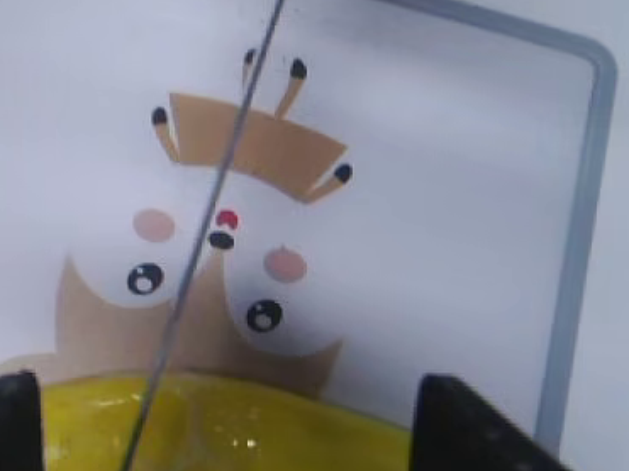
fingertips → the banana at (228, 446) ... 96mm
